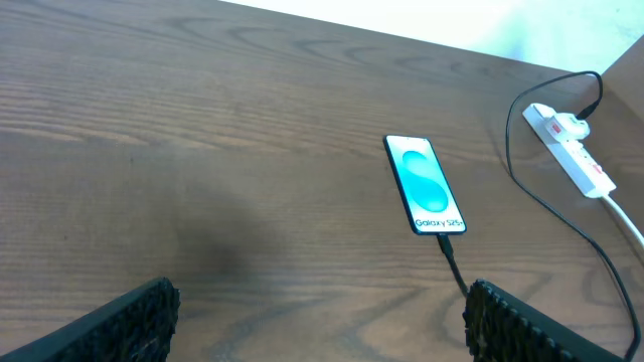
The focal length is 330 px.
The gap between the jaw tips and the phone located at [435, 215] is about 33 cm.
